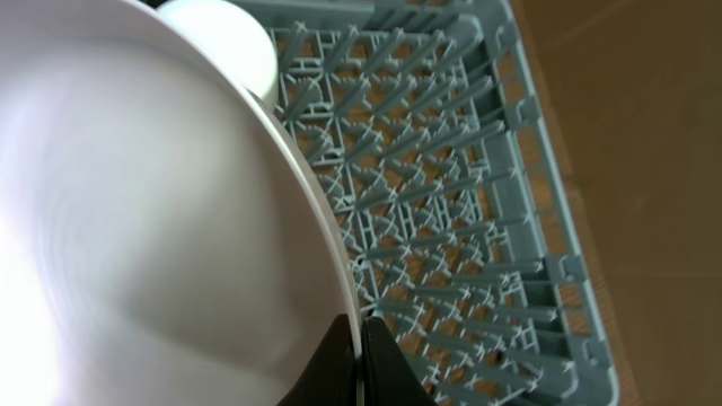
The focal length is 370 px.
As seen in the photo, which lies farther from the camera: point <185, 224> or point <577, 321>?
Point <577, 321>.
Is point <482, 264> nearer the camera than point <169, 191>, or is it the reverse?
Point <169, 191>.
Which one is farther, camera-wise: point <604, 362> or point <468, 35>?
Point <468, 35>.
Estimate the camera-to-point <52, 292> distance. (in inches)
4.9 inches.
